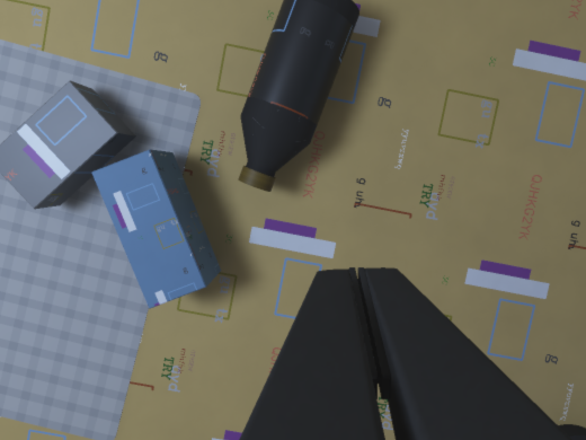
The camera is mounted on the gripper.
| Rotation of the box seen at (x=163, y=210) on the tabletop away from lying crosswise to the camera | 69° |
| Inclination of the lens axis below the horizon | 83° |
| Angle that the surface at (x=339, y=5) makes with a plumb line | 60° |
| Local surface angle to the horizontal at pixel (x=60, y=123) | 0° |
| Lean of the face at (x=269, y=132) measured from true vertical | 61° |
